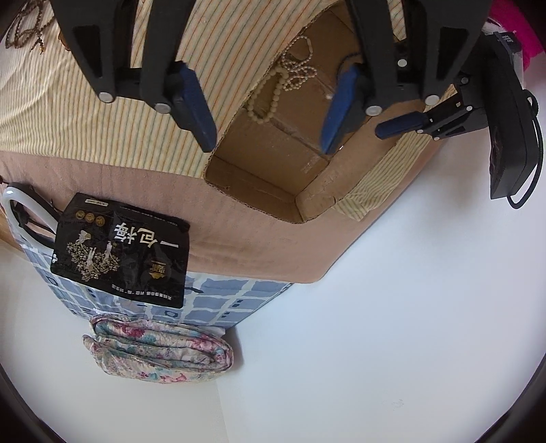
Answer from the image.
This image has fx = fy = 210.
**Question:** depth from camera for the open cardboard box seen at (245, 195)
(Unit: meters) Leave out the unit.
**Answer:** 0.260

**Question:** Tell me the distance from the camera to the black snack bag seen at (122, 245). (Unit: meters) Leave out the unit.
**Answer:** 0.260

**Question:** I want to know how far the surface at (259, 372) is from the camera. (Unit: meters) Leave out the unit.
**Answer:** 0.683

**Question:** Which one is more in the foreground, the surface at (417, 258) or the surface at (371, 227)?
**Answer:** surface at (417, 258)

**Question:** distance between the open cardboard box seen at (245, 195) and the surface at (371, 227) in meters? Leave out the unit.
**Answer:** 0.356

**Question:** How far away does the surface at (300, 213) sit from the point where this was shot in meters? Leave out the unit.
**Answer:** 0.312

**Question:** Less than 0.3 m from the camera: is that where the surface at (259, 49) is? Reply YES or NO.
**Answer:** YES.

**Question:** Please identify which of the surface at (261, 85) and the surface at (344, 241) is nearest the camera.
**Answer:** surface at (261, 85)

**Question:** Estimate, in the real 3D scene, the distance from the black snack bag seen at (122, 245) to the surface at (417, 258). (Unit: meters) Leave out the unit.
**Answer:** 0.538

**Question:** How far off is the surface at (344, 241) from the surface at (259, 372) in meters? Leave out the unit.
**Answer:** 0.692

